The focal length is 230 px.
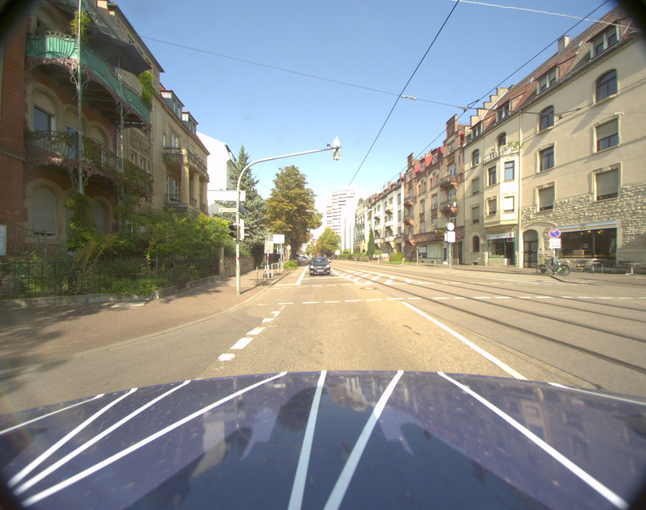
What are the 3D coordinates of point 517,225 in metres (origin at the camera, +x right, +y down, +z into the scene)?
(18.75, -3.14, 22.00)

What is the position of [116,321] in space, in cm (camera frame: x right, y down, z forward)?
(-529, 161, 576)

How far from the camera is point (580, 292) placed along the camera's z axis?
9.94 metres

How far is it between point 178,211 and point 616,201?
31300 mm

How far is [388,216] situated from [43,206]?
168ft

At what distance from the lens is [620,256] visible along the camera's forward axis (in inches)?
591

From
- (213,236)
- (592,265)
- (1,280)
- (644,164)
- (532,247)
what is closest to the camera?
(1,280)

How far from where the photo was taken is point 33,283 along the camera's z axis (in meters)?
6.81

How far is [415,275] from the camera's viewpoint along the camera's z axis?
17.8m

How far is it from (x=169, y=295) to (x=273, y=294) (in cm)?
388

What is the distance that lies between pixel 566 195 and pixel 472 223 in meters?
9.86

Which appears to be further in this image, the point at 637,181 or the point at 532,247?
the point at 532,247

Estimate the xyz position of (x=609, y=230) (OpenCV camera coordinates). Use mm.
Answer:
(20377, -1949, 16222)

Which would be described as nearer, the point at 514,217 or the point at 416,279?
the point at 416,279

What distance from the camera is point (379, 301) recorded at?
25.7ft

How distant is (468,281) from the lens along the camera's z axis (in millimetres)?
14025

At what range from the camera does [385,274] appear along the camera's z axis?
19184 millimetres

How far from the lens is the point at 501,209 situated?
22.6 metres

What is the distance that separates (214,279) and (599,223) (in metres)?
26.2

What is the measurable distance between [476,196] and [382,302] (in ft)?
88.1

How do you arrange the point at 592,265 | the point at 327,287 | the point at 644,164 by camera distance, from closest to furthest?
the point at 327,287, the point at 644,164, the point at 592,265

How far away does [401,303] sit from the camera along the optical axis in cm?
751

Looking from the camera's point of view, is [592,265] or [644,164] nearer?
[644,164]
